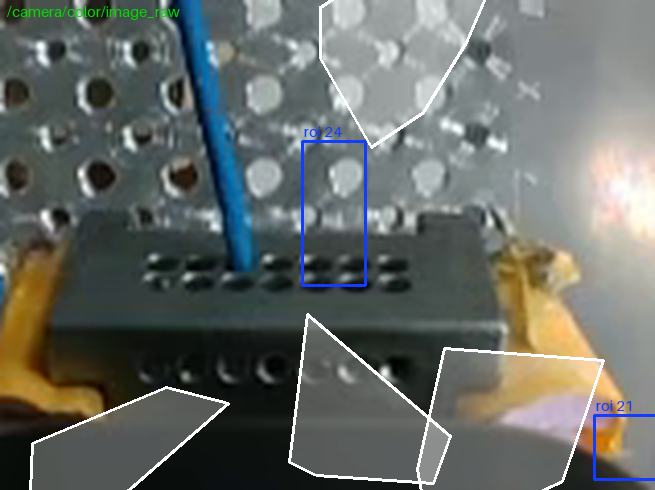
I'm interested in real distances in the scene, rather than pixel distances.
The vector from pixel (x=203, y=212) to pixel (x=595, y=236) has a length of 3.8 inches.
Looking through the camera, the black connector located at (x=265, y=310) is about 4.6 inches away.
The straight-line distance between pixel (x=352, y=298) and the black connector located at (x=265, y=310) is 0.3 inches.
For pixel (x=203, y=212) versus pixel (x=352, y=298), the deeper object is pixel (x=203, y=212).
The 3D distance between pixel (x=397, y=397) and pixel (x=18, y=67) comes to 7.8 inches.
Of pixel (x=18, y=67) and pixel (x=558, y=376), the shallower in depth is pixel (x=558, y=376).
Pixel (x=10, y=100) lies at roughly 11.5 inches from the camera.
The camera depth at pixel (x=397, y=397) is 4.6 inches.
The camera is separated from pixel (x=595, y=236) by 12.0 inches.
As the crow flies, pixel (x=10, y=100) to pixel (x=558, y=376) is 8.1 inches.
